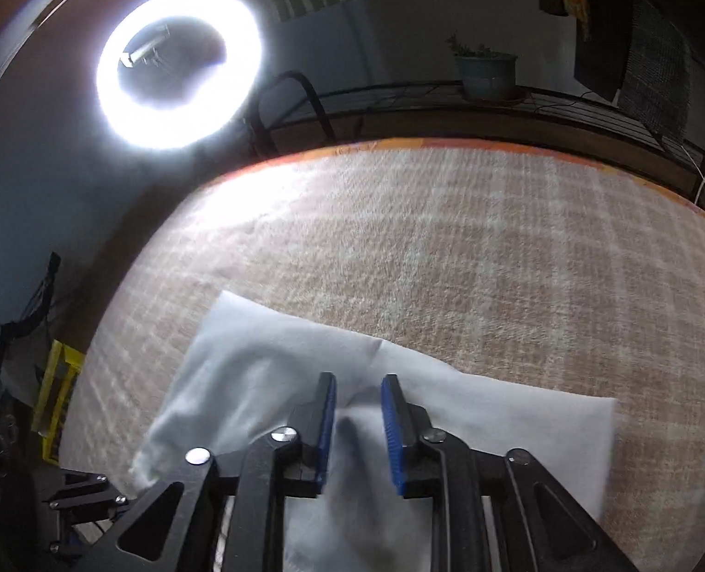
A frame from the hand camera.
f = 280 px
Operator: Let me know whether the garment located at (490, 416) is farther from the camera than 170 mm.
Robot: Nope
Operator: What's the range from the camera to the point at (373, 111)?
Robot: 605 mm
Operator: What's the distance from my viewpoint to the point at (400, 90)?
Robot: 674 mm
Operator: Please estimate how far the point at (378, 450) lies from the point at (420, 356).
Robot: 50 mm
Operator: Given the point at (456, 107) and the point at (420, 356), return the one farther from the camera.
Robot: The point at (456, 107)
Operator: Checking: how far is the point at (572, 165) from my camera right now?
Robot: 186 mm
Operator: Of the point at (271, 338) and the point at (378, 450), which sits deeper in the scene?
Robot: The point at (271, 338)
